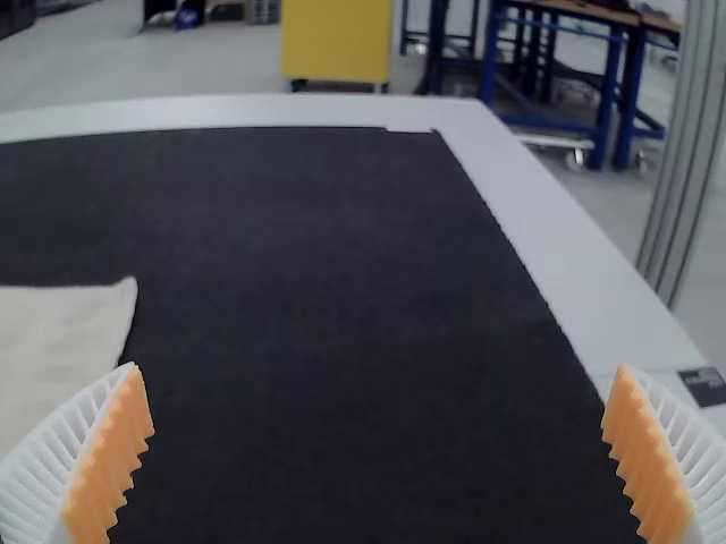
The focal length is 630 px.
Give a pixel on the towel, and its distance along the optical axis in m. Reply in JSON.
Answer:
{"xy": [58, 341], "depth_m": 0.413}

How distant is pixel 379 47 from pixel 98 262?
10.182ft

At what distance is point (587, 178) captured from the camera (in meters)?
2.86

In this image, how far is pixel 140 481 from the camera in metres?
0.32

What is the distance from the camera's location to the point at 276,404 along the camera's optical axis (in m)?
0.39

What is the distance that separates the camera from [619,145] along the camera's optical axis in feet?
9.96

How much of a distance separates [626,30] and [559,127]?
69.1cm

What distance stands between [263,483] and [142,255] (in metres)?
0.29

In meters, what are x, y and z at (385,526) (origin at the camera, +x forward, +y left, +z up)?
(0.306, -0.007, -0.126)

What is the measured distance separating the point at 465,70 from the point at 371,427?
163.27 inches

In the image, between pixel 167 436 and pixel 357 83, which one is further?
pixel 357 83

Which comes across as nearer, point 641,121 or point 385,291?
point 385,291

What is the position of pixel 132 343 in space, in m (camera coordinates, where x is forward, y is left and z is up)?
(0.425, 0.174, -0.043)

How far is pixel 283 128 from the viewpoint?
881mm

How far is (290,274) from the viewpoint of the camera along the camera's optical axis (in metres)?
0.52

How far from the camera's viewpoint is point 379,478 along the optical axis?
13.24 inches

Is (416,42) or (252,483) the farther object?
(416,42)

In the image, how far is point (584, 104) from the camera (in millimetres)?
3732
